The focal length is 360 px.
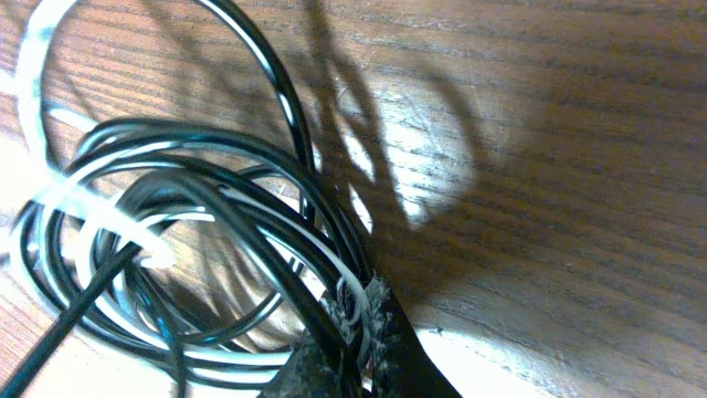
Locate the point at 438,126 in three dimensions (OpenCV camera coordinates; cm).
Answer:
(1.9, -1.5, 7.6)

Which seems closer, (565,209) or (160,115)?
(565,209)

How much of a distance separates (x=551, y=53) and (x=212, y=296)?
0.399 ft

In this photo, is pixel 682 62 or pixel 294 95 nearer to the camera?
pixel 682 62

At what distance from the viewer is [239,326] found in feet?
0.372

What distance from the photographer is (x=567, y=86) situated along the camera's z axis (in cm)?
6.5

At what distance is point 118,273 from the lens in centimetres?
10.4

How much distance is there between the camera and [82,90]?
4.77 inches

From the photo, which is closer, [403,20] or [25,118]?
[403,20]

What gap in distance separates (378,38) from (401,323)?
0.200 feet

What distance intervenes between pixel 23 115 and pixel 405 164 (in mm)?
155

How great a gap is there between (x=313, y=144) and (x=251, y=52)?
2.7cm

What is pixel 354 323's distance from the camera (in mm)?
82

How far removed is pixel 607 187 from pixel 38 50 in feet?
0.575

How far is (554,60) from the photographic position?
0.064 metres

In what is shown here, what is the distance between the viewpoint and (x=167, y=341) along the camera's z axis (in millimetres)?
121

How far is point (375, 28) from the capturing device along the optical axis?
7.6 centimetres

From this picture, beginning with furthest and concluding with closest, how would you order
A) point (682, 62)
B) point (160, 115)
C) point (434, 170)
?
point (160, 115)
point (434, 170)
point (682, 62)

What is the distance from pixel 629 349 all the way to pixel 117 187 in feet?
0.511

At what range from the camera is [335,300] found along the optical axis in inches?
3.38

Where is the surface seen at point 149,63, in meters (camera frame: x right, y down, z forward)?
(-0.059, -0.039, 0.105)

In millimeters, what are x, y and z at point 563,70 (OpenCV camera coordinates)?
(38, -23, 64)

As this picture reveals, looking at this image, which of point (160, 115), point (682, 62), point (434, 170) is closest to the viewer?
point (682, 62)
